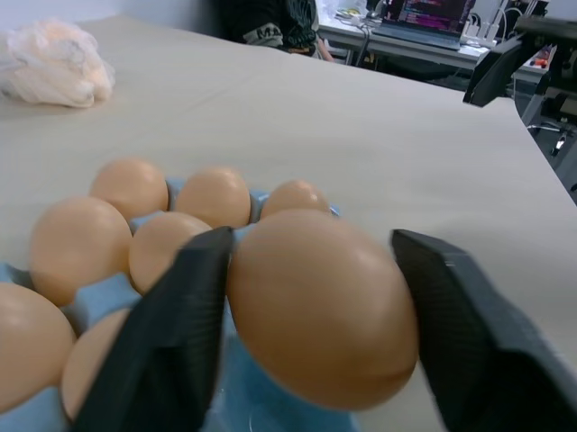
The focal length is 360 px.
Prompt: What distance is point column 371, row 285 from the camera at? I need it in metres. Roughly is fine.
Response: 0.08 metres

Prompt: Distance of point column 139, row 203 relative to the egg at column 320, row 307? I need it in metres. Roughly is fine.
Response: 0.14 metres

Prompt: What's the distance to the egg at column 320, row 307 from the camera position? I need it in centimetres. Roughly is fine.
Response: 7 centimetres

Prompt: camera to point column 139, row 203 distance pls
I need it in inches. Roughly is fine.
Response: 7 inches

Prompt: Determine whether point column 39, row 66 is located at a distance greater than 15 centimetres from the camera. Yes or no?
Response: Yes

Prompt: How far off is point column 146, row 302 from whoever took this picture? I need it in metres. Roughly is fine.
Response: 0.07 metres

